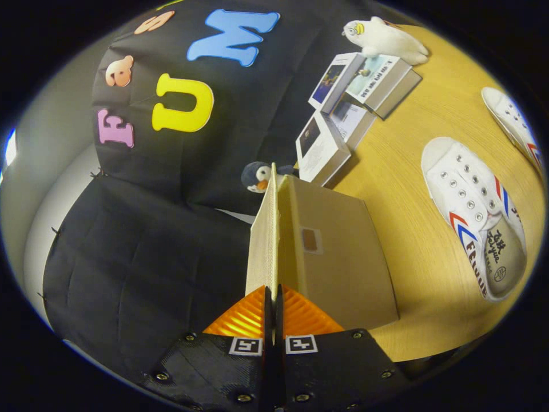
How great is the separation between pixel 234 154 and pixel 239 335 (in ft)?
2.989

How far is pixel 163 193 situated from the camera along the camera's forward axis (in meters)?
1.043

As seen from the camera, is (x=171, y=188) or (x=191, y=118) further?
(x=171, y=188)

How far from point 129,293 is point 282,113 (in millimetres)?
1175

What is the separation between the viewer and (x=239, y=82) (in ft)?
1.957

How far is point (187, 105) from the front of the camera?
0.671 metres

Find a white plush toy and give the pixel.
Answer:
[388,36]

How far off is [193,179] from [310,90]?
822 mm

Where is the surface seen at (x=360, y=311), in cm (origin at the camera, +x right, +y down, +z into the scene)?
(10.3, 14.2, 17.2)

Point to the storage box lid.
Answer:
(263, 240)

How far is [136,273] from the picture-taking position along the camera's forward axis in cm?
67.8

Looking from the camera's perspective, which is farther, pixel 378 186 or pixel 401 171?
pixel 378 186

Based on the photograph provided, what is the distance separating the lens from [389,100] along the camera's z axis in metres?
0.268

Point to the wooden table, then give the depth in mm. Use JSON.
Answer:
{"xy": [410, 188], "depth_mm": 246}

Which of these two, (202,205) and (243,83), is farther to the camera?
(202,205)

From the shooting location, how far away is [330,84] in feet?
1.258

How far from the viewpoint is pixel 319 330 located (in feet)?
0.248

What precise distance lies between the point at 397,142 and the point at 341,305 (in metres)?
0.332

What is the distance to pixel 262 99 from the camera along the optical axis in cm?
66.3

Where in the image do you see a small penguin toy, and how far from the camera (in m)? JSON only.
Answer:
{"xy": [257, 176], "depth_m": 0.524}

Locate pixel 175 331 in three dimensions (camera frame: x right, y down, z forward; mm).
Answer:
(-449, 642, 567)
